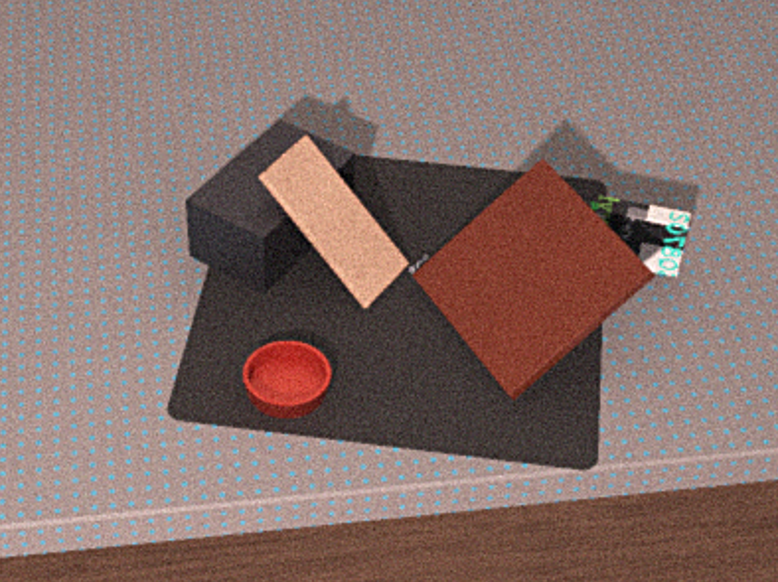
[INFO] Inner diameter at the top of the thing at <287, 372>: 4.7cm
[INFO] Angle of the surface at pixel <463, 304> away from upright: 55 deg
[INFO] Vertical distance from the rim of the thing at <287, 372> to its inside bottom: 1.1cm
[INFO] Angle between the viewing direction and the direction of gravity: 46 deg
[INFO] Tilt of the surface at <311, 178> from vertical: 50 deg
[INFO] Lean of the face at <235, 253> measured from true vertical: 0 deg
